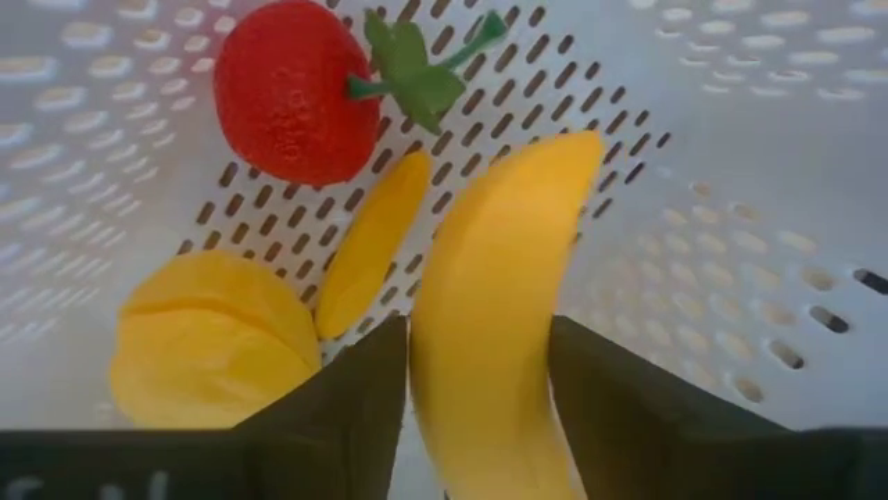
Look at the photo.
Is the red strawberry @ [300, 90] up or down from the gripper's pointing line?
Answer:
up
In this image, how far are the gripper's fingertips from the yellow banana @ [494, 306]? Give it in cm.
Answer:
1.7 cm
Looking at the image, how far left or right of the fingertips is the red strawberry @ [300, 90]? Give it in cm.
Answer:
left 4.1 cm
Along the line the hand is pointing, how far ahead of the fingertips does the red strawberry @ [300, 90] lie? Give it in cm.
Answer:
0.9 cm
